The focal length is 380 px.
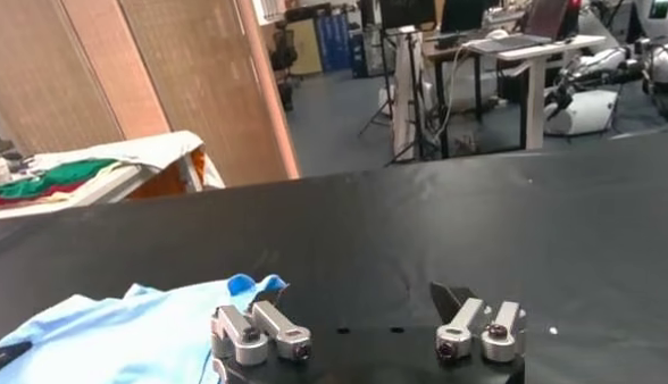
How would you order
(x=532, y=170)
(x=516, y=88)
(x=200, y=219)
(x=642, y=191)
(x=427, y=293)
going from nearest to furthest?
(x=427, y=293) → (x=642, y=191) → (x=532, y=170) → (x=200, y=219) → (x=516, y=88)

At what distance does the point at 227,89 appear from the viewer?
195.1cm

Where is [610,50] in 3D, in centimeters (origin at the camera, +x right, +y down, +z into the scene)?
(127.3, -65.0, 168.5)

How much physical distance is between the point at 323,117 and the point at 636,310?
423.3cm

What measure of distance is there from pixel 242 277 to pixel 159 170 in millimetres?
854

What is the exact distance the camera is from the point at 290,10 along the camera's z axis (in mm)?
5861

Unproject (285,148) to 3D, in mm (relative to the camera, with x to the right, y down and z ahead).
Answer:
(-223, -201, 1748)

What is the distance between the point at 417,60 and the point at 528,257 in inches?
79.96

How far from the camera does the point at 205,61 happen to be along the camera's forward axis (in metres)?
1.874

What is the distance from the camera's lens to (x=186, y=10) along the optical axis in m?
1.771

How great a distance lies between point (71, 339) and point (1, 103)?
229.5 centimetres

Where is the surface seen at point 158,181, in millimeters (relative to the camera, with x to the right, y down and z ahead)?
(-622, -37, 1339)

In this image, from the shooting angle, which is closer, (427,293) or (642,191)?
(427,293)

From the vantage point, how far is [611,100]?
94.21 inches

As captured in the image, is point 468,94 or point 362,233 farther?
point 468,94

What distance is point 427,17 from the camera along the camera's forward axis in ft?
6.473

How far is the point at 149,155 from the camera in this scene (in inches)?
44.55

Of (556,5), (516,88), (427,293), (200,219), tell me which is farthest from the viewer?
(516,88)

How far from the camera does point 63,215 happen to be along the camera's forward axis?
80.3cm

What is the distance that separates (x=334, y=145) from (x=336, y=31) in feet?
11.080

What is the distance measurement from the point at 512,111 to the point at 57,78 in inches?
129.71

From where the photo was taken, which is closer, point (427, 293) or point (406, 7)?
point (427, 293)

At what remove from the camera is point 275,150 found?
214.8 centimetres
